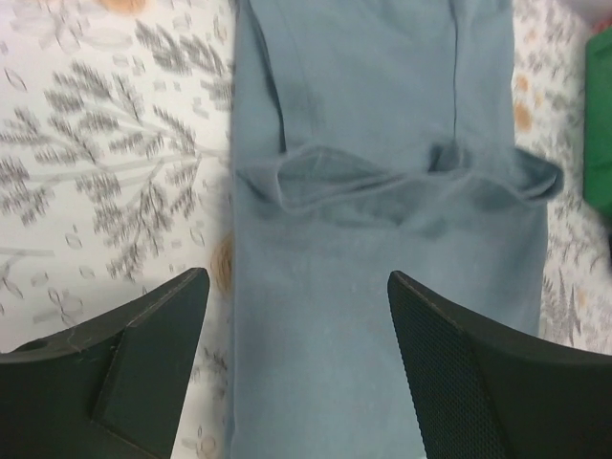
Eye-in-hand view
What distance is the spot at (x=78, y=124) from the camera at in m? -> I'd say 0.177 metres.
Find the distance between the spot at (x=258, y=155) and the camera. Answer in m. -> 0.220 metres.
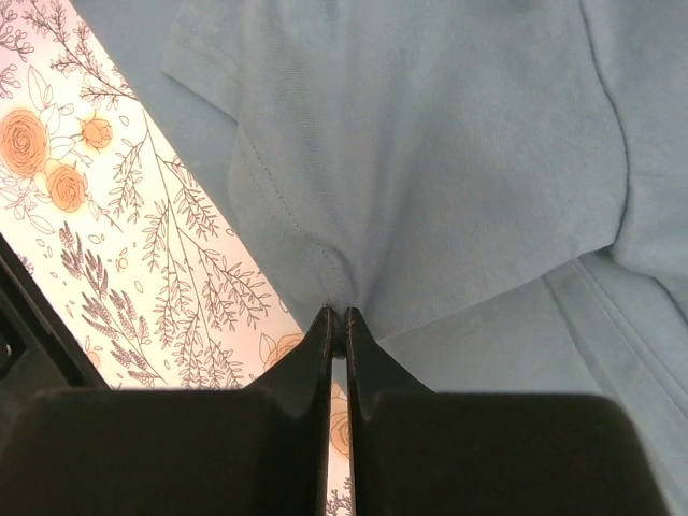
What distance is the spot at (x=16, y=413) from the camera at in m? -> I'd say 0.280 metres.
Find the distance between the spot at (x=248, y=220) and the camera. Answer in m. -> 0.186 metres.
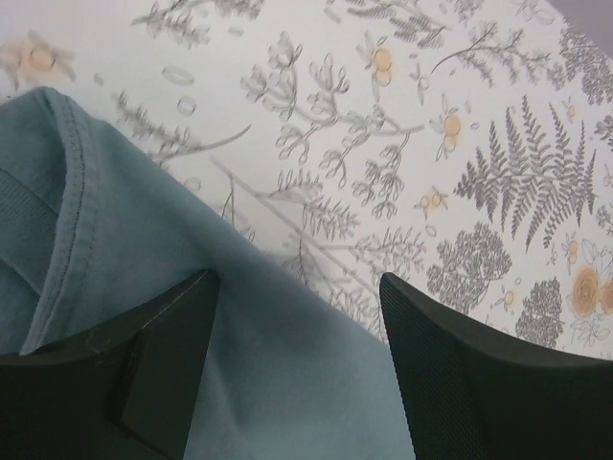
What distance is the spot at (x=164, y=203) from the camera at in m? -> I'd say 0.136 metres.
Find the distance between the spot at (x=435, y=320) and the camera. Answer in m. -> 0.092 metres.
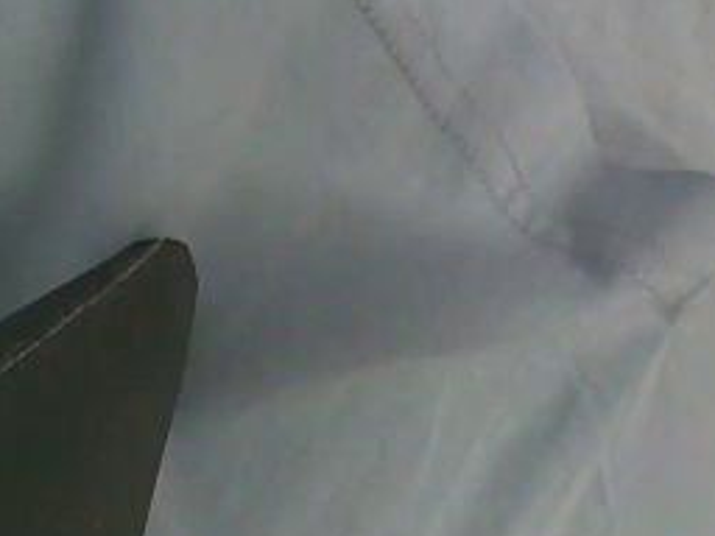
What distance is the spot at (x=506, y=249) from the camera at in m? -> I'd say 0.200 metres.
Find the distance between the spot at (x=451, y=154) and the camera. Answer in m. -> 0.190 metres.
